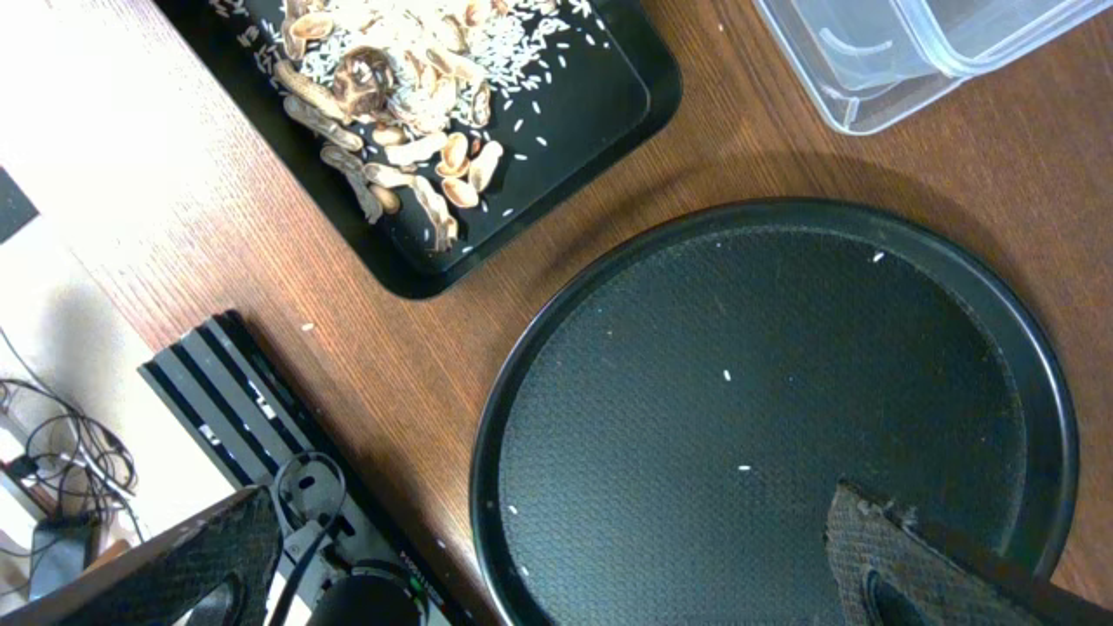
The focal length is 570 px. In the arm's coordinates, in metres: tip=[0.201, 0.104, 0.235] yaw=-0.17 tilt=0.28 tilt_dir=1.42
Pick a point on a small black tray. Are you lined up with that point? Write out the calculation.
Small black tray: pixel (609, 103)
Going straight down, the gripper lands at: (562, 301)
Offset right in the image ≈ 0.025 m
Offset up in the image ≈ 0.113 m
Image right, in the arm's axes = (cos(yaw), sin(yaw)) = (cos(-0.17), sin(-0.17)) = (0.986, -0.169)
Image up, in the arm's axes = (-sin(yaw), cos(yaw)) = (0.169, 0.986)
Move = offset right × image right + offset up × image up = 0.025 × (0.986, -0.169) + 0.113 × (0.169, 0.986) = (0.044, 0.107) m
Goal = tip + move = (0.201, 0.104) + (0.044, 0.107) = (0.245, 0.211) m
Length of the move = √(0.044² + 0.107²) = 0.116 m
Lined up (within 0.02 m)? 0.116 ≥ 0.02, so no
